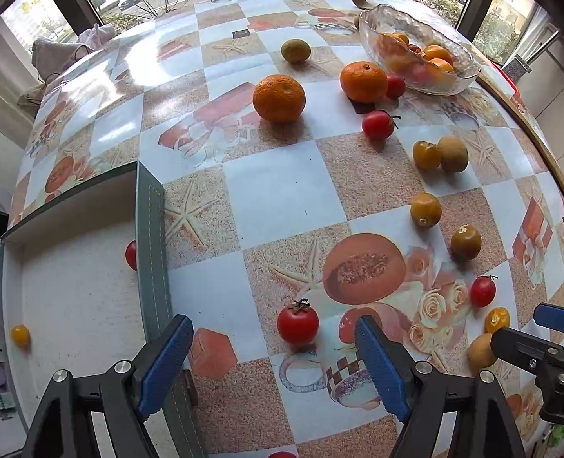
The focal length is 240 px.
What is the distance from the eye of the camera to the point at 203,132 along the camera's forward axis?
0.167 meters

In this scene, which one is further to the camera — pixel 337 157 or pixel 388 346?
pixel 337 157

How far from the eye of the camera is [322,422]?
0.350ft

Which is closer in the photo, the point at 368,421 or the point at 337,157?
the point at 368,421

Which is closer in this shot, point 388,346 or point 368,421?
point 388,346

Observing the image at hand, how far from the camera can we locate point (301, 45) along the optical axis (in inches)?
6.75

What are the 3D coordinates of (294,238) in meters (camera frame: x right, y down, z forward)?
(0.007, 0.006, 0.140)

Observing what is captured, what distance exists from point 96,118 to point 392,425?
379 millimetres

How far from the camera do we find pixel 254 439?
4.08 inches

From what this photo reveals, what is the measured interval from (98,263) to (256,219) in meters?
0.120

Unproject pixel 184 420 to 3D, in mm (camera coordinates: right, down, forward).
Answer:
(-53, 102, 92)

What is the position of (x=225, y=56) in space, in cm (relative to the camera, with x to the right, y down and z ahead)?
(-5.5, -18.0, 19.8)

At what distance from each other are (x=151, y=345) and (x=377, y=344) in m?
0.089

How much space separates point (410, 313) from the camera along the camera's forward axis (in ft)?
0.406

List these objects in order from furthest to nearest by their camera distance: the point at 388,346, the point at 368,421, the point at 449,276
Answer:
the point at 449,276
the point at 368,421
the point at 388,346

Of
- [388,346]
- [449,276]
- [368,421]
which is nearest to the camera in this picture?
[388,346]

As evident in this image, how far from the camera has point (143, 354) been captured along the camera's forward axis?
67 millimetres

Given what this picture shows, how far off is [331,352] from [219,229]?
9.7 cm

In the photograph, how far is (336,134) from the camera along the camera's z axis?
16.2 cm

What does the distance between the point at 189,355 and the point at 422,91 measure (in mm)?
278

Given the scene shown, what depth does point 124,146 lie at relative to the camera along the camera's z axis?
169 millimetres

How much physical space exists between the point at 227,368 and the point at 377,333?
0.085 metres

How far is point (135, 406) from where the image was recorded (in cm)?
4.5
